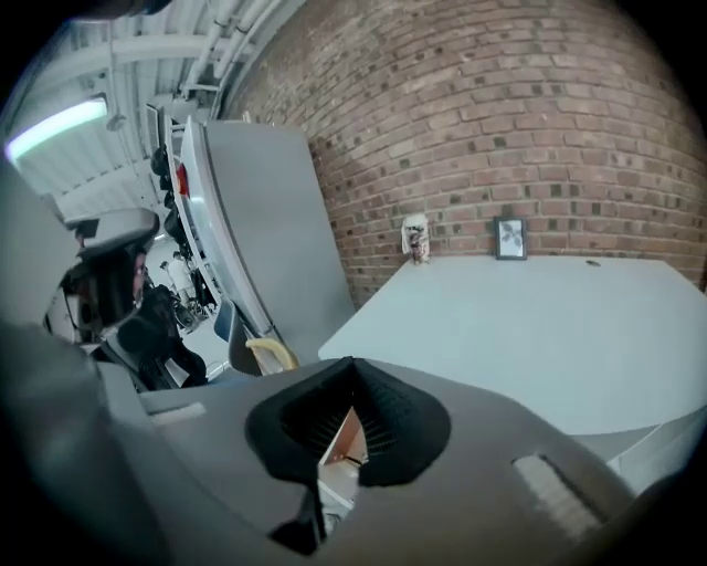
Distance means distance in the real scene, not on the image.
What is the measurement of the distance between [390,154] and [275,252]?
1.967 feet

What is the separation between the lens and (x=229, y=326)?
70.8 centimetres

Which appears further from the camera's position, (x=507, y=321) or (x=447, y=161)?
(x=447, y=161)

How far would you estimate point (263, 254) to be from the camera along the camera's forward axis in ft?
1.867

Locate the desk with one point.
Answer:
(530,321)

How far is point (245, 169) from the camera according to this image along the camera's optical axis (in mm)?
479

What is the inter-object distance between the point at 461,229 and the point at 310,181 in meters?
0.685

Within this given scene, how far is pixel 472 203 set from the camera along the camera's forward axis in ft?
1.620

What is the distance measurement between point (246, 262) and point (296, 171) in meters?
0.453

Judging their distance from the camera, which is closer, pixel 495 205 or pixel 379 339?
pixel 379 339

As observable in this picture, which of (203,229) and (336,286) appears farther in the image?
(336,286)

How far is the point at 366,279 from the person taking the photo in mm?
949

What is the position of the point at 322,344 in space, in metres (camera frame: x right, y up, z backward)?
(-0.162, -0.336, -0.814)

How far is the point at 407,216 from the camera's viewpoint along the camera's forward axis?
2.161 ft

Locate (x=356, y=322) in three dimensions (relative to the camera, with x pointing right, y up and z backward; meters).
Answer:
(0.006, -0.110, -0.412)

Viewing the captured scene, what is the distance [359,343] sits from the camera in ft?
1.121

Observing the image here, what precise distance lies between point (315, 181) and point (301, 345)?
2.543 feet

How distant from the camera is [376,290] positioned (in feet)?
3.095
